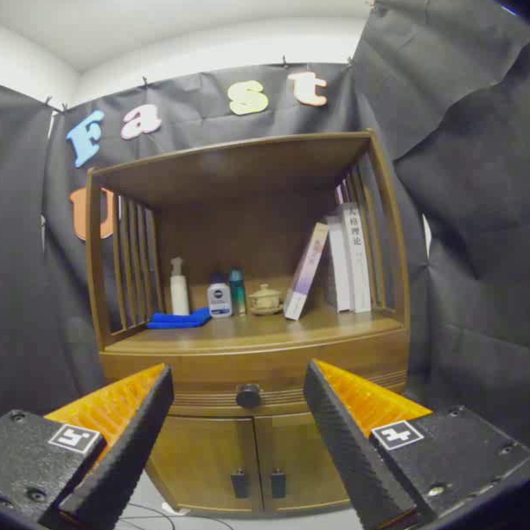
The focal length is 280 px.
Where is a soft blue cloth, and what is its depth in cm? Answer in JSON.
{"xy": [163, 320], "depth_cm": 64.4}
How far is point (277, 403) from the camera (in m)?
0.40
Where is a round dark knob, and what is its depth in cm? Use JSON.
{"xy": [248, 398], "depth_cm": 36.9}
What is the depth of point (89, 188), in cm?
48.9
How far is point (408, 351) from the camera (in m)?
0.38
